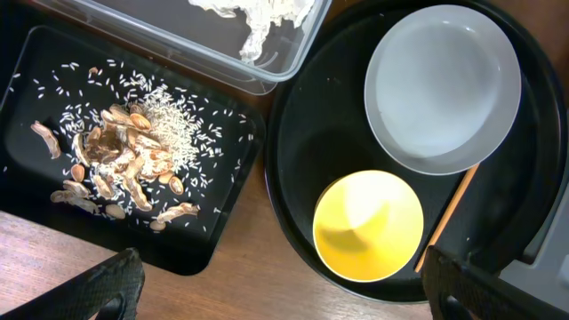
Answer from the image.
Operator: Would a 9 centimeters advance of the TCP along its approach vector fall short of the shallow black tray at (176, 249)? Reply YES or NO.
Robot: YES
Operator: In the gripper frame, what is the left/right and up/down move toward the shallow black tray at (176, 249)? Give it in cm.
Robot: Aligning the claw with the shallow black tray at (176, 249) in the gripper frame takes 12.3 centimeters left and 16.0 centimeters down.
